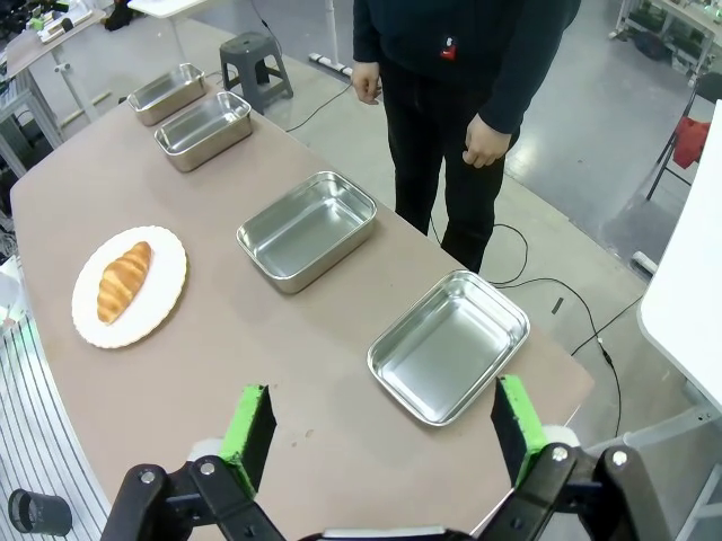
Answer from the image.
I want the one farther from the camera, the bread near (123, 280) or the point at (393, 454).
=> It's the bread near (123, 280).
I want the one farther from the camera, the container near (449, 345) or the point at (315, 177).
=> It's the point at (315, 177).
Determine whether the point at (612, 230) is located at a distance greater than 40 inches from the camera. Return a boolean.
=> True
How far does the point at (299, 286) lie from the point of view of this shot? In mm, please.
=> About 551 millimetres from the camera.
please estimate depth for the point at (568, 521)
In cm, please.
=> 111 centimetres.
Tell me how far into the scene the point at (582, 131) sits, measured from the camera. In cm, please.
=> I'd say 208 centimetres.
